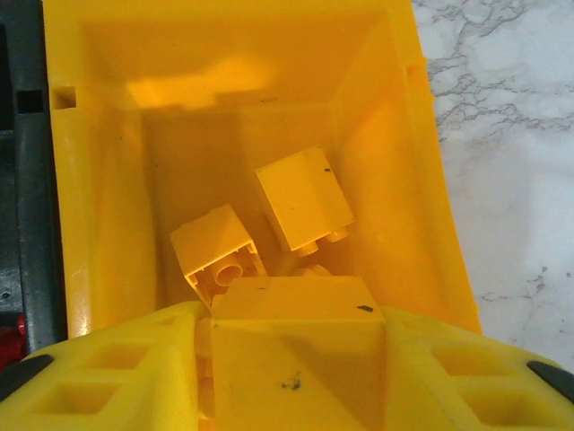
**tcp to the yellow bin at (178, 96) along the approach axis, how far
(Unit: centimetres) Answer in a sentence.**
The along-axis distance from the fingertips to the yellow bin at (178, 96) works out to 10 centimetres.

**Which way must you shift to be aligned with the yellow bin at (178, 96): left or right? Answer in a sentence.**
The yellow bin at (178, 96) is positioned to the gripper's left.

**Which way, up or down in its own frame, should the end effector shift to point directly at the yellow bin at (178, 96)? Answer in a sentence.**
In the gripper's own frame, the vertical direction toward the yellow bin at (178, 96) is up.

